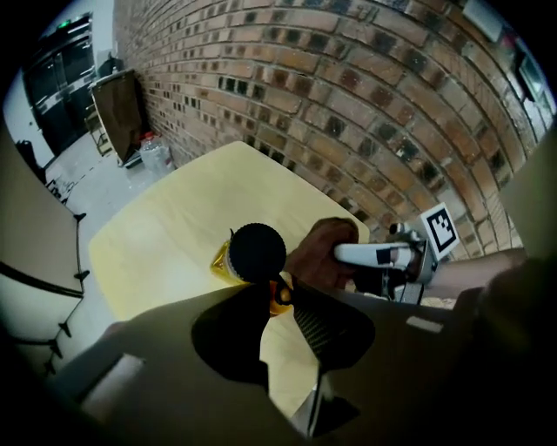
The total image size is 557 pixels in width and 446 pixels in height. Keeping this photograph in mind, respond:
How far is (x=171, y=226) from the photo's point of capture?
0.243 meters

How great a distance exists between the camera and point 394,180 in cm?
27.2

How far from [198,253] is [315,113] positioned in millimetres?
433

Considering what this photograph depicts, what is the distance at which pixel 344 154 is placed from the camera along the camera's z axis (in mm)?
315

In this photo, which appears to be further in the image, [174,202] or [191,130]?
[191,130]

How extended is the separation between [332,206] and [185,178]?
0.457 m

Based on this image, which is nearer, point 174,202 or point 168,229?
point 168,229

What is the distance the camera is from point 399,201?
11.63 inches

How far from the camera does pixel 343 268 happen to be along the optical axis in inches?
6.36

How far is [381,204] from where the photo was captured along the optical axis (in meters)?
0.335

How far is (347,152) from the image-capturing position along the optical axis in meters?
0.305

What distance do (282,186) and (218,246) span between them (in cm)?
24.9

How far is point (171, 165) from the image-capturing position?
102.4 centimetres

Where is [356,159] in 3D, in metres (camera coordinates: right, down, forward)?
(0.205, -0.159, 0.304)

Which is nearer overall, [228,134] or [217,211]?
[217,211]

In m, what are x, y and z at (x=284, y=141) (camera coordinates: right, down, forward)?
(0.014, -0.252, 0.387)

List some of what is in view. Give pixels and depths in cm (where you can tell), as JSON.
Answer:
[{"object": "bottle", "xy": [228, 264]}, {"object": "cloth", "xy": [320, 254], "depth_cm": 16.4}, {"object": "brick wall", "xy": [332, 87]}, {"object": "black cap", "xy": [258, 253]}, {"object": "table", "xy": [166, 236], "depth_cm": 22.9}]

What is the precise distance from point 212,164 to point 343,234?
40.6 cm
